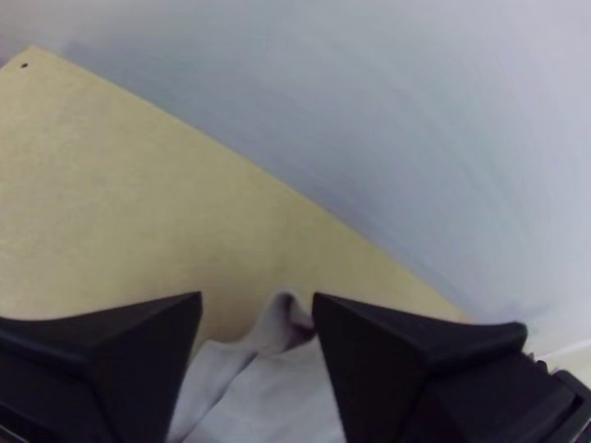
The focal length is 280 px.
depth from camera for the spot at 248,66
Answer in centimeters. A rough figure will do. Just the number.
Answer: 23
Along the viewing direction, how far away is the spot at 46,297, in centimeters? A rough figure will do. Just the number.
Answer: 11
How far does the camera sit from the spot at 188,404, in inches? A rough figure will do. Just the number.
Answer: 5
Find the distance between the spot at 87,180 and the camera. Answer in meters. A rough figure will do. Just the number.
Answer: 0.14
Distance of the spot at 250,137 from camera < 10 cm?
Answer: no
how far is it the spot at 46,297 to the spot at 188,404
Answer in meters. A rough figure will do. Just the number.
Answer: 0.10
